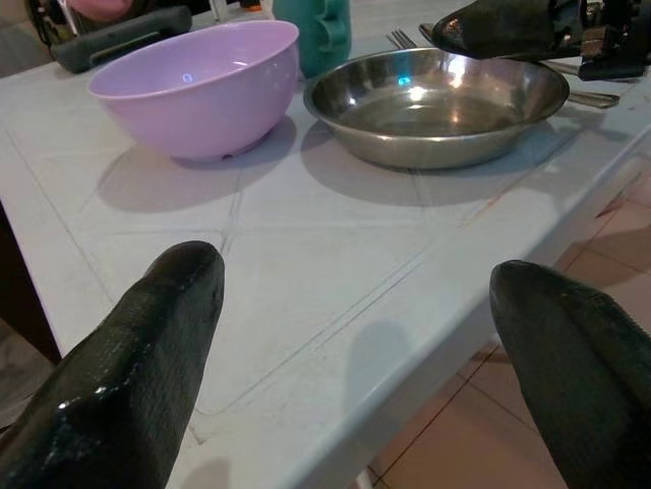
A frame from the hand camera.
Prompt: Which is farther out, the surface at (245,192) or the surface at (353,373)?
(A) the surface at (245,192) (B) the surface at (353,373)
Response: (A) the surface at (245,192)

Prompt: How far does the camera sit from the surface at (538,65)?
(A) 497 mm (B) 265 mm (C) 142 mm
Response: (B) 265 mm

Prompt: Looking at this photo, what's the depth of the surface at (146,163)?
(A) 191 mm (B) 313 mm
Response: (B) 313 mm

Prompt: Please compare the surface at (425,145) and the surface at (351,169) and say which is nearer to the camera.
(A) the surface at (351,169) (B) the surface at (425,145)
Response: (B) the surface at (425,145)

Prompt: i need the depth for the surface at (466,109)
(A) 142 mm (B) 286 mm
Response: (B) 286 mm

